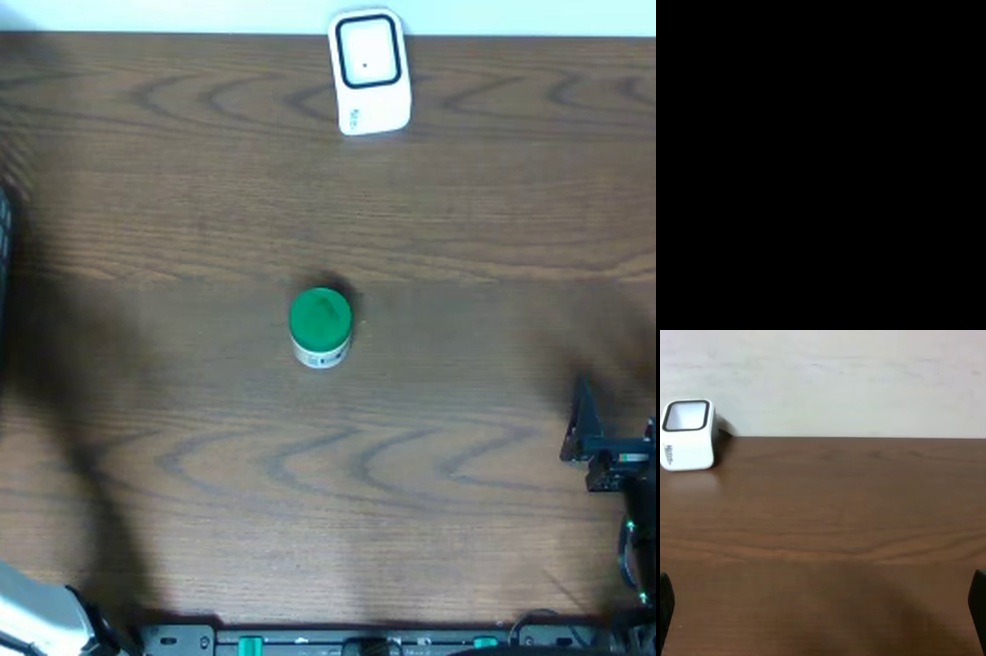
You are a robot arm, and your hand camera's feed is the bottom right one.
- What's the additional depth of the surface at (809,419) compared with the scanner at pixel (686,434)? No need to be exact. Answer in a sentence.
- It's 127 millimetres deeper.
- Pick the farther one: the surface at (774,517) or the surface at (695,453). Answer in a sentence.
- The surface at (695,453) is deeper.
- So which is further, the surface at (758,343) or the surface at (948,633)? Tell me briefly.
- The surface at (758,343), I'd say.
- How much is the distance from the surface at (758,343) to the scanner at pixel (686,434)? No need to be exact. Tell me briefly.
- Straight line: 203 millimetres.
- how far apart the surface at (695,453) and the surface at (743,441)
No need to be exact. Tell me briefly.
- 132 millimetres or so.
